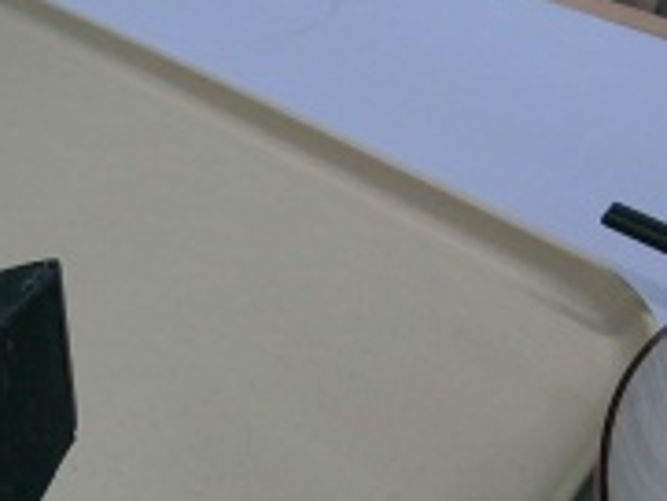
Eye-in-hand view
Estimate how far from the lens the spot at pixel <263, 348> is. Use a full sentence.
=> From the lens, the spot at pixel <263, 348> is about 0.205 m away.
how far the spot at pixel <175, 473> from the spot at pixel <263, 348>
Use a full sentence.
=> The Euclidean distance from the spot at pixel <175, 473> to the spot at pixel <263, 348> measures 0.043 m.
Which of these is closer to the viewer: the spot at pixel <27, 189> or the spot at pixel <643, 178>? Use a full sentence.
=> Comparing how far the spot at pixel <27, 189> and the spot at pixel <643, 178> are from the camera, the nearer is the spot at pixel <27, 189>.
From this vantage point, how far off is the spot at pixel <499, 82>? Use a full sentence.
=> The depth of the spot at pixel <499, 82> is 0.350 m.
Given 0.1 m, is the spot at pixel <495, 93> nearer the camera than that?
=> nope
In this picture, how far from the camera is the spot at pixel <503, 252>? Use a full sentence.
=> Along the camera's viewing axis, the spot at pixel <503, 252> is 0.243 m out.
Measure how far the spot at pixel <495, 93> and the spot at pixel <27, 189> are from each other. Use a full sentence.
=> Going straight from the spot at pixel <495, 93> to the spot at pixel <27, 189> covers 0.193 m.
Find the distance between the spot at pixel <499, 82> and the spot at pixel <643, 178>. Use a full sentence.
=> As the crow flies, the spot at pixel <499, 82> to the spot at pixel <643, 178> is 0.084 m.
